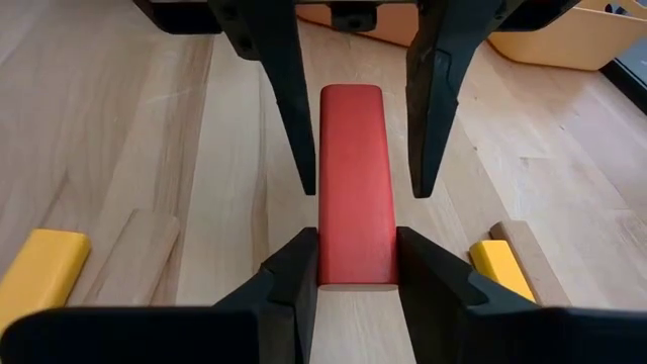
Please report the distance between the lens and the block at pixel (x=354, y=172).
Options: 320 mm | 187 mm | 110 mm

110 mm

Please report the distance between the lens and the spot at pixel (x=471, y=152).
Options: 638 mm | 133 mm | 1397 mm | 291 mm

291 mm

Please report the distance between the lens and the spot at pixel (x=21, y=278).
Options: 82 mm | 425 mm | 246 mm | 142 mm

142 mm

